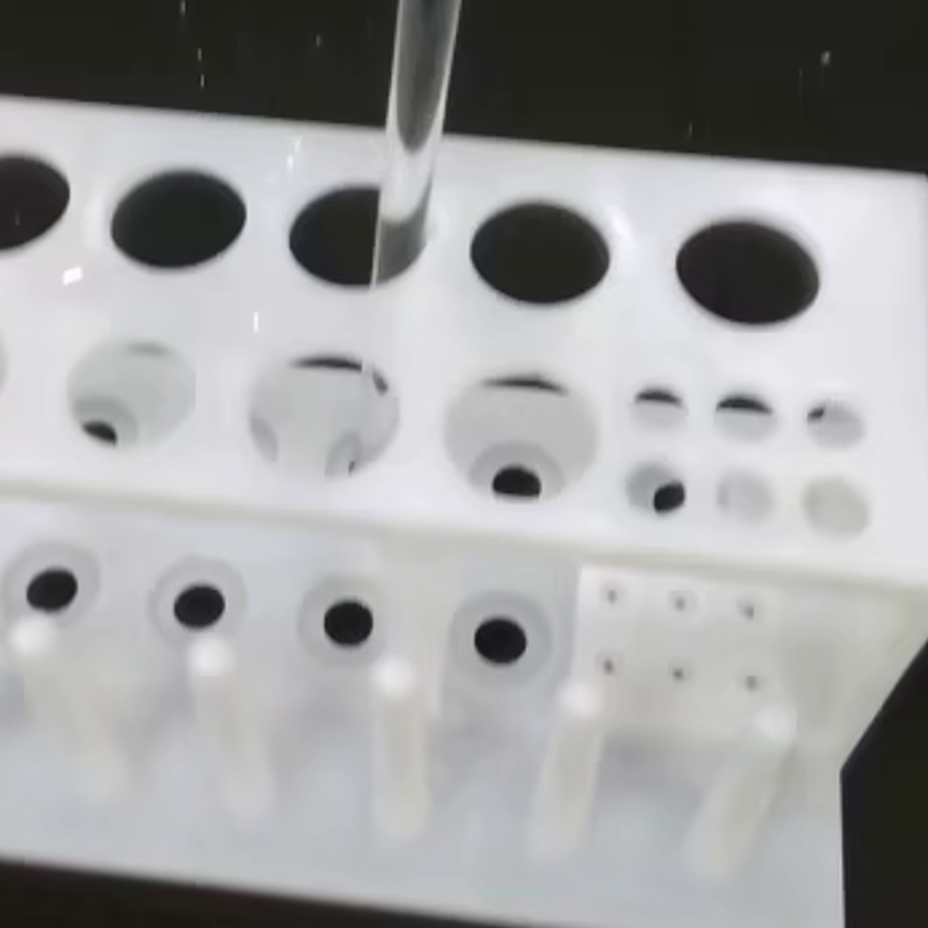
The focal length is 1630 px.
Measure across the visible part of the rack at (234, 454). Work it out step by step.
Actual span ≈ 13.1 cm
Opposite edges: (188, 881), (255, 122)
Span in pixels = √((255 − 188)² + (881 − 122)²) = 762 px
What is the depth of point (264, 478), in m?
0.23
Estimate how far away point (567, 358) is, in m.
0.24
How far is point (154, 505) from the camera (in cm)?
23.2
